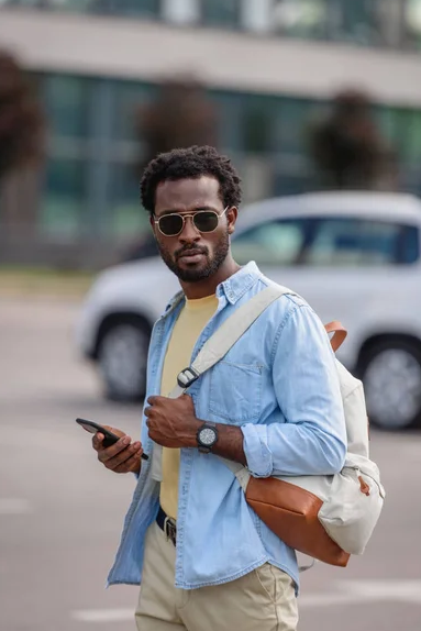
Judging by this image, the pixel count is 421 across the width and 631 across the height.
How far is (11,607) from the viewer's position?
731cm

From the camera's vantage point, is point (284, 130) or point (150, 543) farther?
point (284, 130)

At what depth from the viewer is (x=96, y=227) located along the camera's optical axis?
47088 mm

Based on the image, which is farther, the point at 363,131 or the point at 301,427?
the point at 363,131

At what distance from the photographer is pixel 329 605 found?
752cm

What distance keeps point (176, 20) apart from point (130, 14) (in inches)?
56.6

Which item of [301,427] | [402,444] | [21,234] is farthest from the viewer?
[21,234]

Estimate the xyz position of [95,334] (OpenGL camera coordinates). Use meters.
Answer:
(-1.06, -0.18, -15.73)

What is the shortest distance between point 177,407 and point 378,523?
233 inches

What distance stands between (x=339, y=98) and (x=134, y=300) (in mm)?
33133

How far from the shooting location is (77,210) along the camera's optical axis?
47.0 metres

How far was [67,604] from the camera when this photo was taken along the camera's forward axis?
7.43 meters

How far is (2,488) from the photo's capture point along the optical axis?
34.7 ft

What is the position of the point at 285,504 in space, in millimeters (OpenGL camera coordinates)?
(165, -415, -3766)

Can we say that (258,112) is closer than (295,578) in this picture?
No

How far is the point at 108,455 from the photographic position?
3.95m

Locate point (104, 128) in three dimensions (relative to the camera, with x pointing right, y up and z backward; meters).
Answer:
(-2.92, 5.18, -47.27)

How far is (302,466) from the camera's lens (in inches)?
149

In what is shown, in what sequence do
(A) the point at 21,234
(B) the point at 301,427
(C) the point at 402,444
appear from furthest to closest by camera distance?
1. (A) the point at 21,234
2. (C) the point at 402,444
3. (B) the point at 301,427

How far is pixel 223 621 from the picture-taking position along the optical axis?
12.6 ft

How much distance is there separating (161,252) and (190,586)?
79 centimetres

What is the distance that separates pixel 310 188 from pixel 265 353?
46.0 meters

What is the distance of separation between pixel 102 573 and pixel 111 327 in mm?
7707
